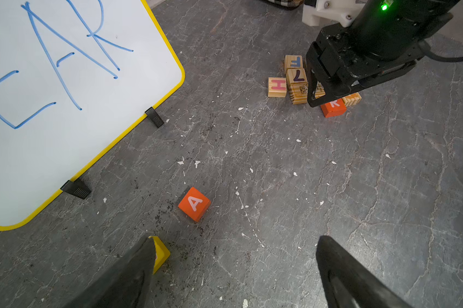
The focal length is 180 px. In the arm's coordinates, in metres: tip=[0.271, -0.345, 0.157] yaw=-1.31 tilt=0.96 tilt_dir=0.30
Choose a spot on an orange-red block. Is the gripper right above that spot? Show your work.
Orange-red block: at (332, 109)
Spot straight below the gripper: (241, 249)
Error right in the image ≈ 0.145 m
Error up in the image ≈ 0.181 m
Image right, in the arm's axes = (cos(yaw), sin(yaw)) = (cos(-1.31), sin(-1.31)) = (0.258, -0.966)
Image up, in the arm's axes = (-sin(yaw), cos(yaw)) = (0.966, 0.258)
Move = error right × image right + error up × image up = 0.145 × (0.258, -0.966) + 0.181 × (0.966, 0.258) = (0.212, -0.093) m
Target = tip + move = (0.271, -0.345) + (0.212, -0.093) = (0.483, -0.438) m
Length of the move = √(0.212² + (-0.093)²) = 0.232 m
Lined up (within 0.02 m)? 0.232 ≥ 0.02, so no
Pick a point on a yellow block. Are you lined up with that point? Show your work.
Yellow block: at (162, 251)
Spot straight below the gripper: (241, 249)
Error right in the image ≈ -0.091 m
Error up in the image ≈ -0.002 m
Image right, in the arm's axes = (cos(yaw), sin(yaw)) = (cos(-1.31), sin(-1.31)) = (0.258, -0.966)
Image up, in the arm's axes = (-sin(yaw), cos(yaw)) = (0.966, 0.258)
Move = error right × image right + error up × image up = -0.091 × (0.258, -0.966) + (-0.002) × (0.966, 0.258) = (-0.025, 0.087) m
Target = tip + move = (0.271, -0.345) + (-0.025, 0.087) = (0.246, -0.258) m
Length of the move = √((-0.025)² + 0.087²) = 0.091 m
Lined up (within 0.02 m)? 0.091 ≥ 0.02, so no
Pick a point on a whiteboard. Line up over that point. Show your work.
Whiteboard: at (122, 72)
Spot straight below the gripper: (241, 249)
Error right in the image ≈ -0.155 m
Error up in the image ≈ 0.196 m
Image right, in the arm's axes = (cos(yaw), sin(yaw)) = (cos(-1.31), sin(-1.31)) = (0.258, -0.966)
Image up, in the arm's axes = (-sin(yaw), cos(yaw)) = (0.966, 0.258)
Move = error right × image right + error up × image up = -0.155 × (0.258, -0.966) + 0.196 × (0.966, 0.258) = (0.149, 0.200) m
Target = tip + move = (0.271, -0.345) + (0.149, 0.200) = (0.420, -0.145) m
Length of the move = √(0.149² + 0.200²) = 0.249 m
Lined up before the move (within 0.02 m)? 0.249 ≥ 0.02, so no
